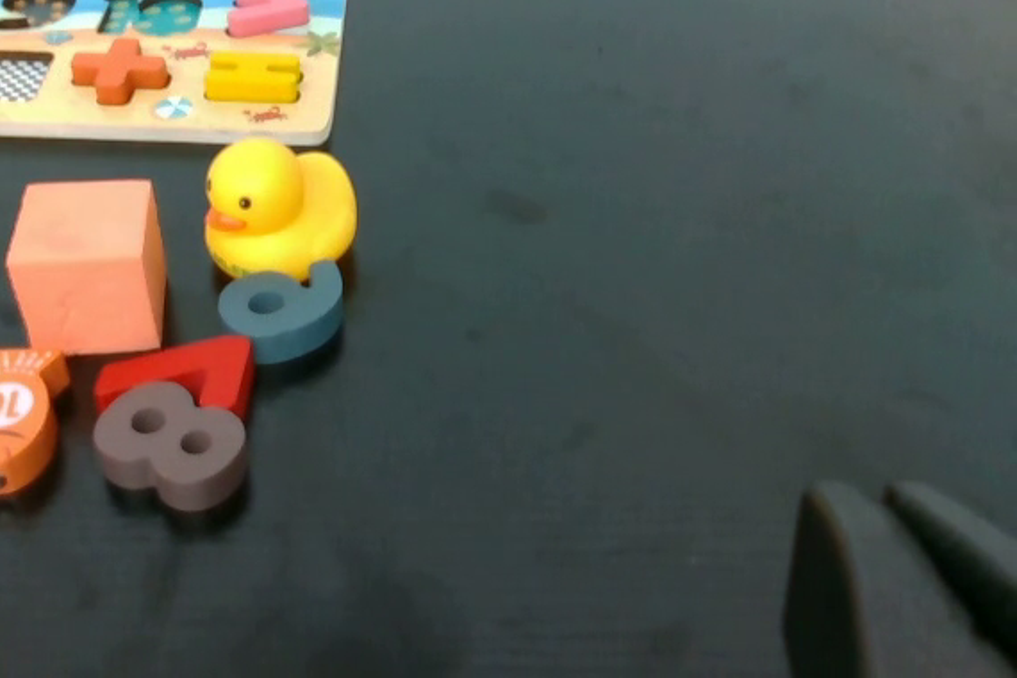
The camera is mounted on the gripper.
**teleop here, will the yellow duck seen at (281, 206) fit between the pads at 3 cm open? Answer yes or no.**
no

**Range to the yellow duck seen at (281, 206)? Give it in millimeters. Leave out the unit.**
297

